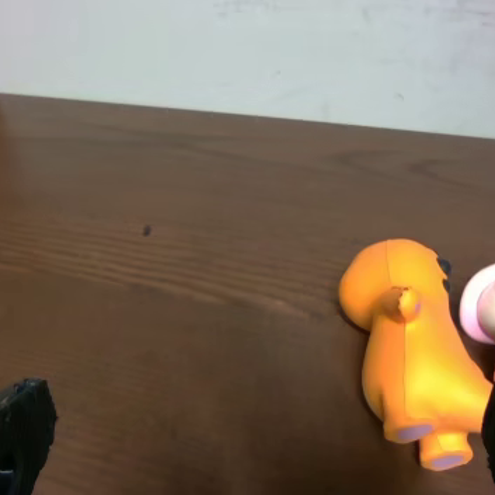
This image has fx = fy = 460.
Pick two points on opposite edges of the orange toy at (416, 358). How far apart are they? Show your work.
Real size ≈ 13.3 cm
Opposite edges: (375, 244), (455, 465)
Apparent size = √((455 − 375)² + (465 − 244)²) = 235 px
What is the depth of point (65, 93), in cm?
65.8
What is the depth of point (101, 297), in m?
0.338
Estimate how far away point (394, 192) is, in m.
0.465
